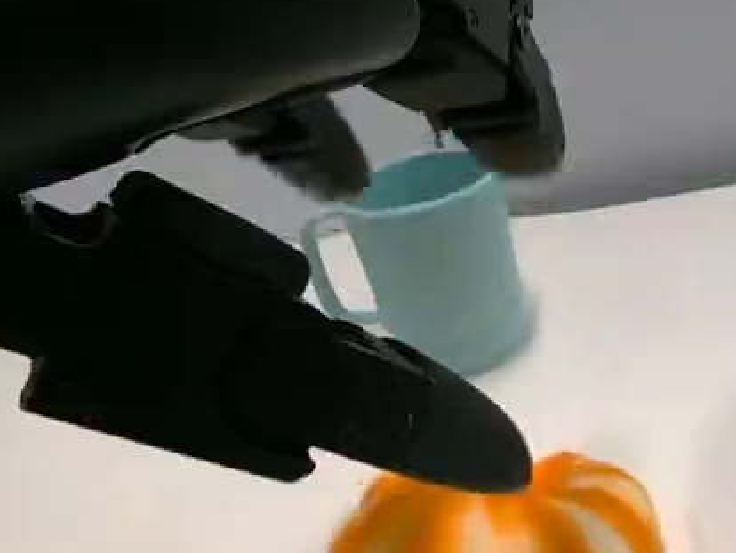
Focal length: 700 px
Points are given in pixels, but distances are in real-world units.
The distance from the spot at pixel x=264, y=212 to the spot at pixel x=635, y=80 is 26.8 cm.
Measured point to point, the spot at pixel x=399, y=230 and the spot at pixel x=475, y=312 are 5.1 cm apart.
The spot at pixel x=685, y=480 has a depth from the camera of 22.6 cm.
In this image, the depth of the spot at pixel x=399, y=230 is roughly 27.2 cm.
The estimated depth of the spot at pixel x=264, y=212 from the camera is 51.1 cm.
Going straight from the spot at pixel x=710, y=160 to the spot at pixel x=685, y=480 covers 24.6 cm.
The picture puts the spot at pixel x=475, y=312 at a depth of 29.2 cm.
The z-distance from the camera to the spot at pixel x=710, y=160 is 40.2 cm.
